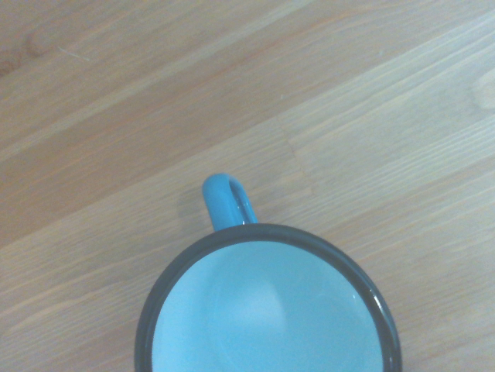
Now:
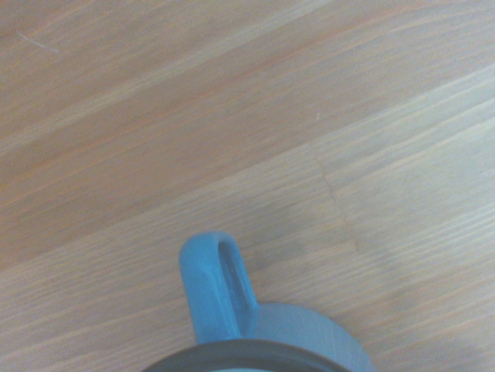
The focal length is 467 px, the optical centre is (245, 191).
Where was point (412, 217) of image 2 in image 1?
[353, 167]
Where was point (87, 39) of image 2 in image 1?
[110, 50]
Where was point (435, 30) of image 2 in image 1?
[365, 29]
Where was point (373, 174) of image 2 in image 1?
[324, 137]
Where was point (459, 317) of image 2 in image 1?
[391, 239]
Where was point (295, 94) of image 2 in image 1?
[264, 81]
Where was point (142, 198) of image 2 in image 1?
[153, 164]
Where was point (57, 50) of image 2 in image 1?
[89, 59]
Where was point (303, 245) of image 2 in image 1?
[273, 192]
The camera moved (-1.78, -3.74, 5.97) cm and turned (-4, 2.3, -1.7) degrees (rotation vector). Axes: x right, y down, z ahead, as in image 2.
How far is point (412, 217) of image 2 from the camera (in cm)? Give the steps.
In image 1: (353, 167)
Lens distortion: small
With the camera's turn undone = (353, 167) rotated by (4, -2.3, 1.7) degrees = (335, 137)
Disparity in y = 137 - 217 = -80 px
Pixels from centre = 137 - 191 = -54 px
Depth = (focal length * move down - pixels from centre * move ahead) / disparity = (467 * (-3.74) - (-54) * 5.97) / (-80) = (-1746.58 - (-322.38)) / (-80) = -1424.2 / (-80) = 17.8 cm
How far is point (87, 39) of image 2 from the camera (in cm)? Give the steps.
In image 1: (110, 50)
Lens distortion: small
With the camera's turn undone = (110, 50) rotated by (4, -2.3, 1.7) degrees = (91, 7)
Disparity in y = 7 - 39 = -32 px
Pixels from centre = 7 - 191 = -184 px
Depth = (focal length * move down - pixels from centre * move ahead) / disparity = (467 * (-3.74) - (-184) * 5.97) / (-32) = (-1746.58 - (-1098.48)) / (-32) = -648.1 / (-32) = 20.3 cm
